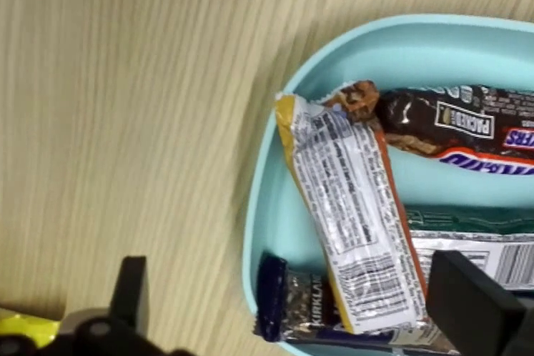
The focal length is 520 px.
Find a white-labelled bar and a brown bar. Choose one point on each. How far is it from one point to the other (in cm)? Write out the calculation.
White-labelled bar: at (357, 229), depth ≈ 23.8 cm
Brown bar: at (507, 125), depth ≈ 24.8 cm
Difference across the image ≈ 8.9 cm
Depth difference = 24.8 - 23.8 = 1.0 cm
Straight-line distance = √(difference across the image² + depth difference²) = √(8.9² + 1.0²) = 9.0 cm
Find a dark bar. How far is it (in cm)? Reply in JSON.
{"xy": [306, 304], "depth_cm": 27.1}
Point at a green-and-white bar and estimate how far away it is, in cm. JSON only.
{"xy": [525, 246], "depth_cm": 26.6}
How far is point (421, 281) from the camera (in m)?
0.25
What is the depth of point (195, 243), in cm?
29.5
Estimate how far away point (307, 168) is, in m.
0.23
